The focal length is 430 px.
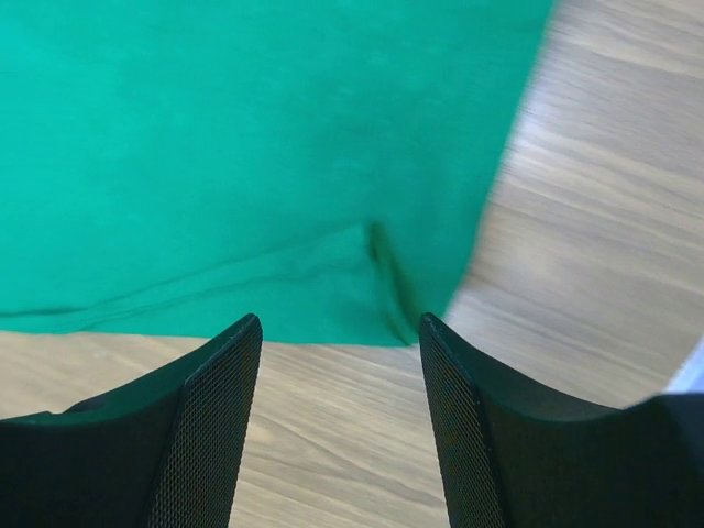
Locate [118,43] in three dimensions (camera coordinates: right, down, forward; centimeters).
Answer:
(-10.7, -10.0, 19.2)

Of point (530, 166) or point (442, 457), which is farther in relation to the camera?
point (530, 166)

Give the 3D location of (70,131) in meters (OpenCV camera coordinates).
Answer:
(-0.140, -0.066, 0.210)

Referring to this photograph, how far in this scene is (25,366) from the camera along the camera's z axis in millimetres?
264

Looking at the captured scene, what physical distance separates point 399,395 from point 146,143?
0.176 m

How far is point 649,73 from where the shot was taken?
16.2 centimetres

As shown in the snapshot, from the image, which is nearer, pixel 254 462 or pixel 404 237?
pixel 404 237

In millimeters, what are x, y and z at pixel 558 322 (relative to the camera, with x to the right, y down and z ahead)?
(93, 26, 196)

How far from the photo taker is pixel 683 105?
0.163m

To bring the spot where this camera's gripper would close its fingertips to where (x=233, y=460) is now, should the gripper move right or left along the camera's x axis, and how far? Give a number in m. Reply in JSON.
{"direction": "left", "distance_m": 0.026}

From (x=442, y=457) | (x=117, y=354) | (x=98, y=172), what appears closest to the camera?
(x=442, y=457)

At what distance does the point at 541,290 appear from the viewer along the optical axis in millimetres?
193

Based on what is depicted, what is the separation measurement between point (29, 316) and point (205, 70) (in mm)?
178

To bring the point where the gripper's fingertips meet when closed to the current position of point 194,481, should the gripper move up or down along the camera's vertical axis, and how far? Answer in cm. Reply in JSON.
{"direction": "down", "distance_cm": 2.5}

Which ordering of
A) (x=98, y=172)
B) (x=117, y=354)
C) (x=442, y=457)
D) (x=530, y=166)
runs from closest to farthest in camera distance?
(x=442, y=457)
(x=530, y=166)
(x=98, y=172)
(x=117, y=354)

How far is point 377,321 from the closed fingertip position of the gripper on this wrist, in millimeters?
64

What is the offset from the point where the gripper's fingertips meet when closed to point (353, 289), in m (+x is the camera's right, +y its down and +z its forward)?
(0.005, -0.008, 0.059)

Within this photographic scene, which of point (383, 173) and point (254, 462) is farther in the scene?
point (254, 462)

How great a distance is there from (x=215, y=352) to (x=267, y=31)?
5.51 inches

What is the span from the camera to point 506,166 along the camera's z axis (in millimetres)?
181

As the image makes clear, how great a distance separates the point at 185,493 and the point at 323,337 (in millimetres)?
136

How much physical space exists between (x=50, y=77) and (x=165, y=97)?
60mm

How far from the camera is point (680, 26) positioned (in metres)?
0.156

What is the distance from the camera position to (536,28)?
0.538 feet

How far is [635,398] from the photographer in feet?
0.654

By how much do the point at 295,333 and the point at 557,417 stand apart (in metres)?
0.170

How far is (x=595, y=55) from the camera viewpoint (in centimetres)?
16.3
